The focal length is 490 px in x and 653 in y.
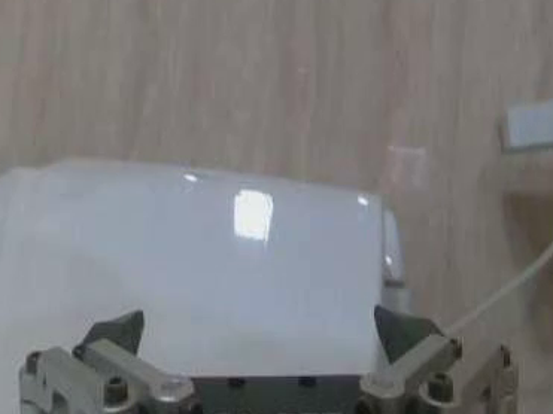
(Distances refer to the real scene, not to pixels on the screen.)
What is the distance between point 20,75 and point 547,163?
2.432ft

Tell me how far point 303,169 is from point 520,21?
30.5cm

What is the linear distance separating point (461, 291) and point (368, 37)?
267 mm

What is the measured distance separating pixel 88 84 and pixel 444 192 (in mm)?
511

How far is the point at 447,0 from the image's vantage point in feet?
2.074

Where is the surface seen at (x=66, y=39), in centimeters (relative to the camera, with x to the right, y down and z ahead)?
(-32.4, -19.3, 71.0)

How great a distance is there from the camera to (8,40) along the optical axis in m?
0.725

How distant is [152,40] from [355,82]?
0.968 ft

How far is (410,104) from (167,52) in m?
0.341

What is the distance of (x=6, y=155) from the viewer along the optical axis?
70.4cm

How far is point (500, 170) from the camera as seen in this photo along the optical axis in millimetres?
602

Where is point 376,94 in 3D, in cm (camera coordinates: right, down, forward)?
(12.9, -11.0, 63.3)

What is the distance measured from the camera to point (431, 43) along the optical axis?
629mm

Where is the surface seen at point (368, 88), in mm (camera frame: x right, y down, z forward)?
(119, -116, 635)

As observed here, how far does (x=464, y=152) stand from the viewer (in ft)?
2.002

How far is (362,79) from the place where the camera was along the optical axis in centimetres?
63.8

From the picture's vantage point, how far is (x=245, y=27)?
2.194ft

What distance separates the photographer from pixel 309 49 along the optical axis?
2.139ft
